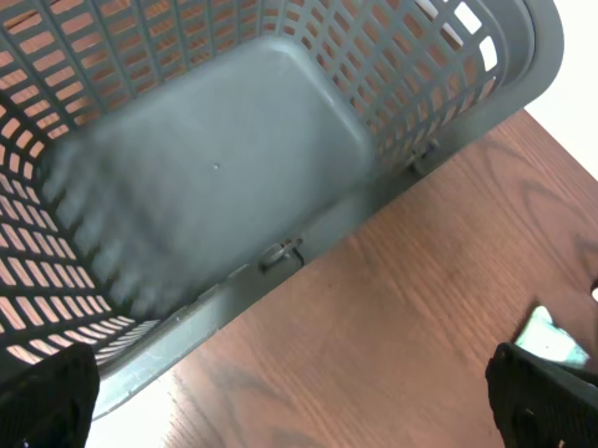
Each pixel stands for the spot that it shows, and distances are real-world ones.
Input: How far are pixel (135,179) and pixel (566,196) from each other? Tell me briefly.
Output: About 59.4 cm, straight-line.
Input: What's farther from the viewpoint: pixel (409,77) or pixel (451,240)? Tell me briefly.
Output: I'd go with pixel (451,240).
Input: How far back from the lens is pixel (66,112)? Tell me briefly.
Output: About 43.0 cm from the camera.
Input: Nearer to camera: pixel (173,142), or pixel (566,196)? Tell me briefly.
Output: That would be pixel (173,142).
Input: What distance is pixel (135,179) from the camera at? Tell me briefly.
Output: I'd say 47.6 cm.
